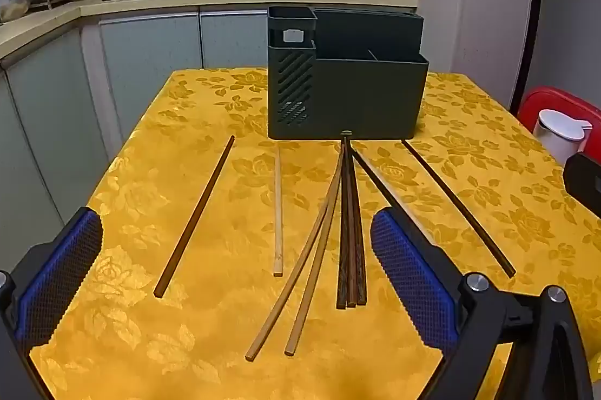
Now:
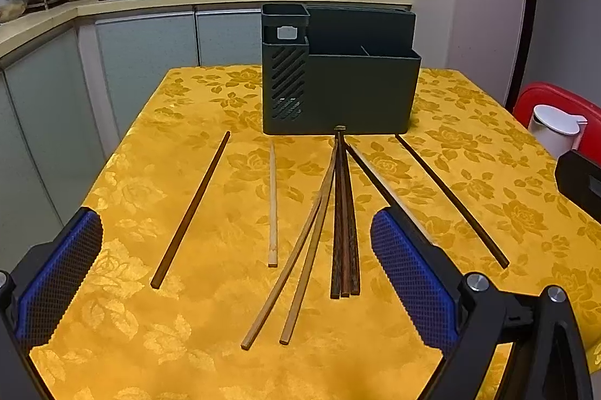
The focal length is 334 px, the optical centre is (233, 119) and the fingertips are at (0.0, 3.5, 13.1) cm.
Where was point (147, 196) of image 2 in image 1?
[150, 202]
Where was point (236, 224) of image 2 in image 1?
[241, 231]
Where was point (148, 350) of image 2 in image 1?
[151, 360]
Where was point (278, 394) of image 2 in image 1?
out of view
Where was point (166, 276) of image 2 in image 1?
[169, 285]
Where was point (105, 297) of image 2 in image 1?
[107, 306]
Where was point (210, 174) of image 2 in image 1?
[214, 180]
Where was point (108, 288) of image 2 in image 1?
[110, 296]
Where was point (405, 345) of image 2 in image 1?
[412, 355]
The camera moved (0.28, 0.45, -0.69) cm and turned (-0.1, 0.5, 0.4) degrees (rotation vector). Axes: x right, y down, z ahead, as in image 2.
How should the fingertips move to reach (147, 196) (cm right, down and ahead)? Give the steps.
Match in image 1: (150, 202)
Lens distortion: small
Corrected for the turn = (150, 202) rotated by (0.1, -0.5, -0.4) degrees = (148, 202)
Disparity in y = 202 - 196 = 6 px, too small to triangulate
Depth ≈ 35.1 cm
Right of the camera ≈ -9.4 cm
Down from the camera ≈ 8.4 cm
Offset = (right, down, depth) - fingertips = (-9.4, 8.4, 35.1) - (0.0, 3.5, 13.1) = (-9.4, 4.9, 22.0) cm
Would the fingertips close on that exact spot? no
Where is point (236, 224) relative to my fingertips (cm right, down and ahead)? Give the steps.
Match in image 1: (241, 231)
Lens distortion: small
Corrected for the turn = (241, 231) rotated by (0.1, -0.5, -0.4) degrees = (239, 230)
Disparity in y = 230 - 224 = 6 px, too small to triangulate
Depth ≈ 31.3 cm
Right of the camera ≈ 0.3 cm
Down from the camera ≈ 10.1 cm
Offset = (right, down, depth) - fingertips = (0.3, 10.1, 31.3) - (0.0, 3.5, 13.1) = (0.3, 6.6, 18.2) cm
Would the fingertips close on that exact spot? no
